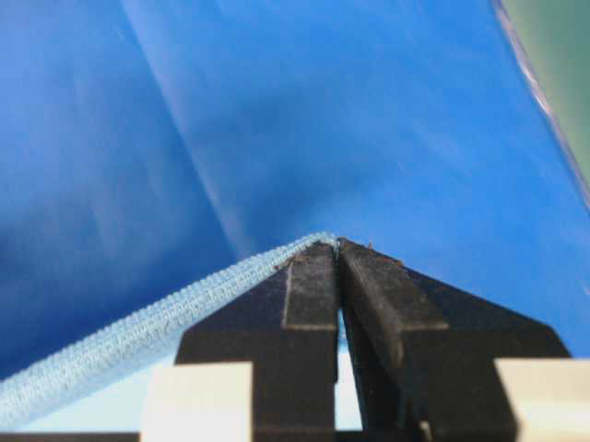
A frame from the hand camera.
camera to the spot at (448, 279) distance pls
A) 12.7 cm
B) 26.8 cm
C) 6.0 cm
B) 26.8 cm
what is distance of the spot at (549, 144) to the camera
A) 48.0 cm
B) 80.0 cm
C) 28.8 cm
C) 28.8 cm
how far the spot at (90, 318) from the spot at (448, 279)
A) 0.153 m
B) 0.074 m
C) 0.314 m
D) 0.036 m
A) 0.153 m
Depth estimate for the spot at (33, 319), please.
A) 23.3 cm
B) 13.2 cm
A) 23.3 cm
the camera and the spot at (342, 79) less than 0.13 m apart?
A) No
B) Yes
A) No
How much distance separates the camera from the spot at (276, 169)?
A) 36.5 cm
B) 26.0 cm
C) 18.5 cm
B) 26.0 cm
